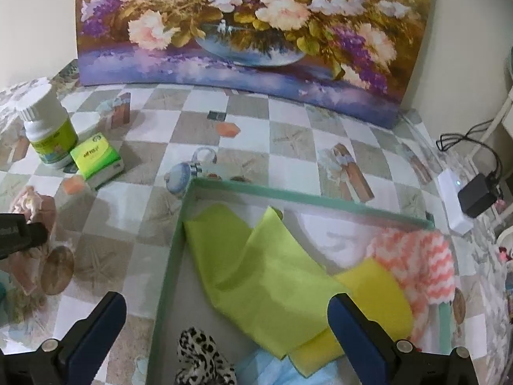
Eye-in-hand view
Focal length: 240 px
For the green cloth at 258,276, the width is 9 centimeters.
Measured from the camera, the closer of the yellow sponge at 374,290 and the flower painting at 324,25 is the yellow sponge.
